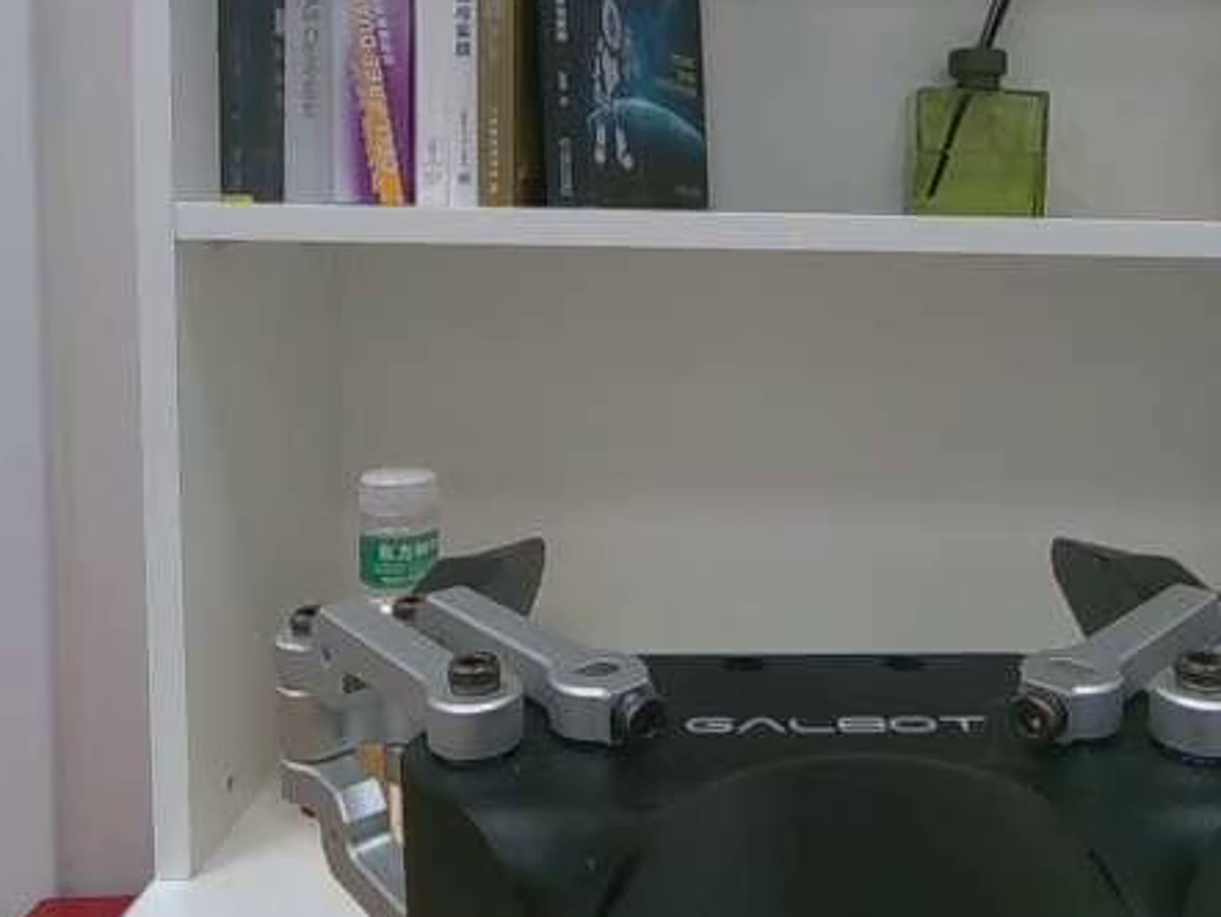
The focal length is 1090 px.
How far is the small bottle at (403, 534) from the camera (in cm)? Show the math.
Actual size ≈ 3.9 cm
Edges: (360, 534), (437, 534)
Size in pixels = 437 - 360 = 77 px
Distance from the camera = focal length * actual size / size in pixels = 1090 * 3.9 / 77 = 55.2 cm
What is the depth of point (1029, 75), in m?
0.77
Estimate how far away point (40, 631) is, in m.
0.77
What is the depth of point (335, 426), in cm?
76.0
